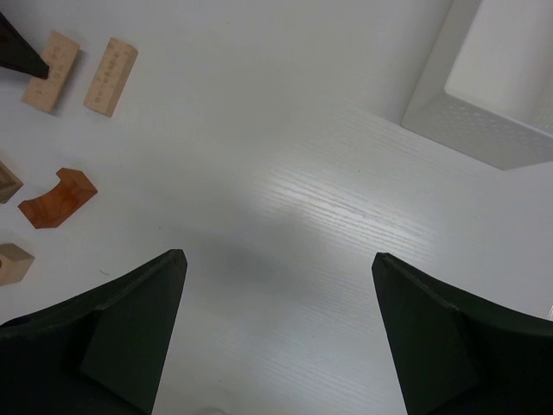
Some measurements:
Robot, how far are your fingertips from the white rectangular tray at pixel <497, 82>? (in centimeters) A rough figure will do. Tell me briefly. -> That's about 33 centimetres.
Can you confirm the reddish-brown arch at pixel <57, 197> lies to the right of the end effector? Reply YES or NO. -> NO.
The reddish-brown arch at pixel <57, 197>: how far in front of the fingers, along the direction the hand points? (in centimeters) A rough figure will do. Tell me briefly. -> I'd say 16 centimetres.
